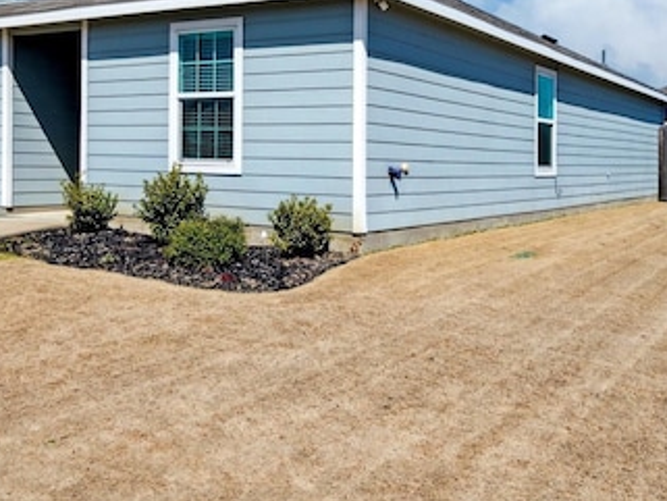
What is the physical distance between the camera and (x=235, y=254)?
29.3 ft

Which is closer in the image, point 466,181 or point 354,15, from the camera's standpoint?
point 354,15

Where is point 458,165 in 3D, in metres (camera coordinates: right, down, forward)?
(1.85, -1.27, 11.85)

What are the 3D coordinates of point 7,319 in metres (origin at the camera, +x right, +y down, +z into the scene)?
(-2.66, 0.55, 6.60)

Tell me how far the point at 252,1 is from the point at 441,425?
6.57m

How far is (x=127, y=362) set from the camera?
5.56 m

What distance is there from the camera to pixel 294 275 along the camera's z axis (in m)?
8.50

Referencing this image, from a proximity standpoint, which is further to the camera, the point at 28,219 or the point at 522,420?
the point at 28,219

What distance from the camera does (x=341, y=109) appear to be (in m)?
9.46

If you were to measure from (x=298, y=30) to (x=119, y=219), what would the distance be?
12.2ft

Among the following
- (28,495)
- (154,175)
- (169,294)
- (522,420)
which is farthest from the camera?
(154,175)

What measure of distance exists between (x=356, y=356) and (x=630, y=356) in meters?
2.02

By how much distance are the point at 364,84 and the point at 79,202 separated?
4.10 m

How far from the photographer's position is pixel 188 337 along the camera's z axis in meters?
6.16

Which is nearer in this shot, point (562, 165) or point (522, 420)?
point (522, 420)

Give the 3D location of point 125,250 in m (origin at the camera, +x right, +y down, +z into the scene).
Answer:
(-2.48, -0.01, 9.63)

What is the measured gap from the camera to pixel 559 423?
4.63m

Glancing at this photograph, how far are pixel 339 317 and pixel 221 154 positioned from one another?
432 cm

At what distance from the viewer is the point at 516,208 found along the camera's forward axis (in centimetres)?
1395

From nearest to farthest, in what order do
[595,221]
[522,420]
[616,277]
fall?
1. [522,420]
2. [616,277]
3. [595,221]

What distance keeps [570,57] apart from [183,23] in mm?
8089

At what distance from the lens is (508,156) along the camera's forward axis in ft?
44.4

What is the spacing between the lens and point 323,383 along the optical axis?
5222 mm
